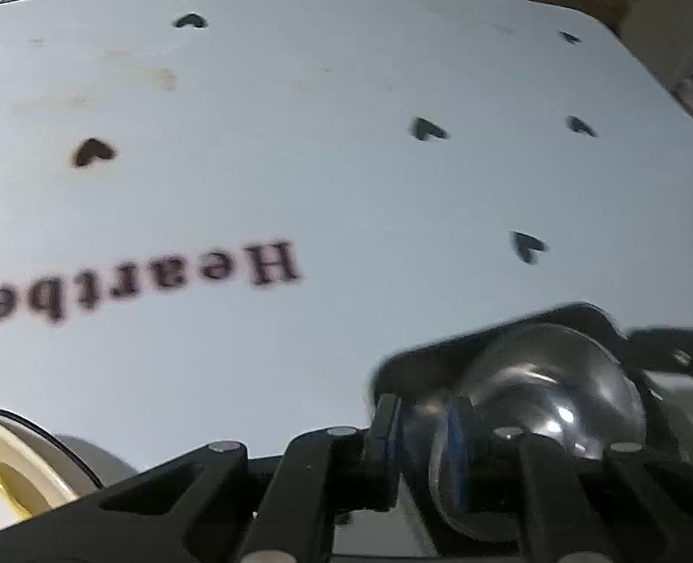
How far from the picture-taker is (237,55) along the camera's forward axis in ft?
1.235

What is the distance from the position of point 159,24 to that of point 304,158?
0.194 metres

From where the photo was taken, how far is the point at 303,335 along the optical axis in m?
0.256

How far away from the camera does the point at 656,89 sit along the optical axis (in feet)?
1.703

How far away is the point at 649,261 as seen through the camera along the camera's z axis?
0.339m

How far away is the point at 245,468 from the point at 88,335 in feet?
0.569

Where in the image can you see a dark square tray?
(429, 360)

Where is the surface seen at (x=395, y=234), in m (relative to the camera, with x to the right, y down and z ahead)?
(0.028, -0.027, 0.305)

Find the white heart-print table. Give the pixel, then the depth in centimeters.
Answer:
(321, 191), 31.2 centimeters

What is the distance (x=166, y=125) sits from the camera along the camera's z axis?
31.9 cm

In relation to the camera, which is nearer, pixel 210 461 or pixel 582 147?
pixel 210 461

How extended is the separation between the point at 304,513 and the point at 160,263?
0.700ft

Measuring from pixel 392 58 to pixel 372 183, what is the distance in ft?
0.509

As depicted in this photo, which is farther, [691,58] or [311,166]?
[691,58]

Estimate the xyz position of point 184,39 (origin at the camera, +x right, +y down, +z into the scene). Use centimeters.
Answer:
(-13.2, -18.7, 37.8)

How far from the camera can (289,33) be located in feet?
1.343

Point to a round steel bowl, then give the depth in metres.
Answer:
(547, 392), 0.187 metres

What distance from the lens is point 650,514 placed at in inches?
2.44

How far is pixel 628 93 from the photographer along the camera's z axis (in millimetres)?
490

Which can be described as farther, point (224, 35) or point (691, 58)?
point (691, 58)
